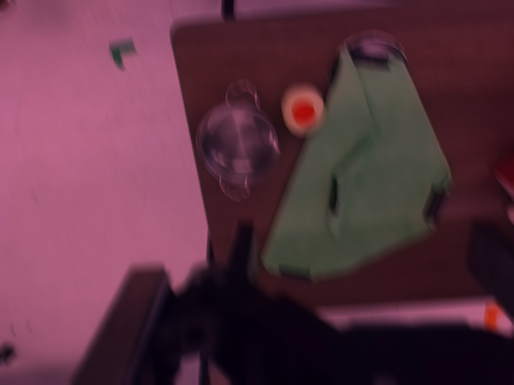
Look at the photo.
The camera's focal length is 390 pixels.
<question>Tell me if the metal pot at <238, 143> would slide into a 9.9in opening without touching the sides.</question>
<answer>Yes.</answer>
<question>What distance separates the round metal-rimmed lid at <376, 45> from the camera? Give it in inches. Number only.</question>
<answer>18.8</answer>
